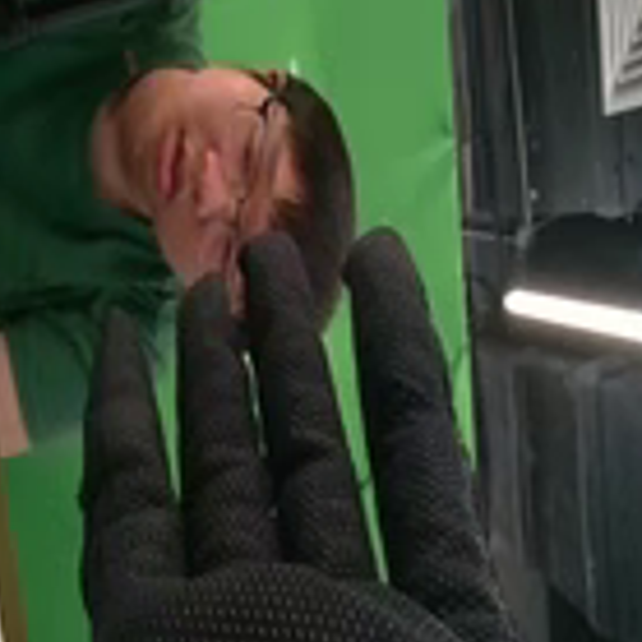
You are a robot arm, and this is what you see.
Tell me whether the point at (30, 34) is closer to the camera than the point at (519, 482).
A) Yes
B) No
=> A
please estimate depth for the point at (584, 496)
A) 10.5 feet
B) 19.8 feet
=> A
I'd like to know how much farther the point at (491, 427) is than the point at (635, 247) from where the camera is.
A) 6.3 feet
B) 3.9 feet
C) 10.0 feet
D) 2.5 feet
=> B
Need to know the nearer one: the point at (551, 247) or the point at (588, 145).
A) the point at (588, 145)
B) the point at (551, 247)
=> A
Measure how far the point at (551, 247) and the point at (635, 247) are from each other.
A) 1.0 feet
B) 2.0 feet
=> B
